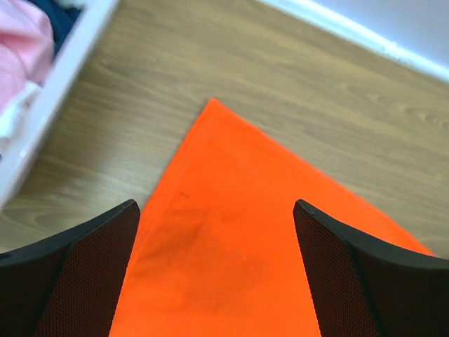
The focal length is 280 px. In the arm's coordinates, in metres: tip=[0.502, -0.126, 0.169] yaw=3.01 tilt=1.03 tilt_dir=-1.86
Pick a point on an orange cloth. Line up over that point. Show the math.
Orange cloth: pixel (215, 269)
Going straight down, the gripper lands at: (186, 207)
Offset right in the picture ~ 0.031 m
Offset up in the picture ~ -0.066 m
Picture right, in the arm's axes = (cos(yaw), sin(yaw)) = (cos(3.01), sin(3.01)) = (-0.991, 0.131)
Picture up, in the arm's axes = (-sin(yaw), cos(yaw)) = (-0.131, -0.991)
Move = offset right * picture right + offset up * picture up = 0.031 * (-0.991, 0.131) + (-0.066) * (-0.131, -0.991) = (-0.022, 0.069) m
Target = tip + move = (0.502, -0.126) + (-0.022, 0.069) = (0.480, -0.057) m
Length of the move = sqrt((-0.022)**2 + 0.069**2) = 0.072 m
Already lined up (within 0.02 m)? 0.072 >= 0.02, so no
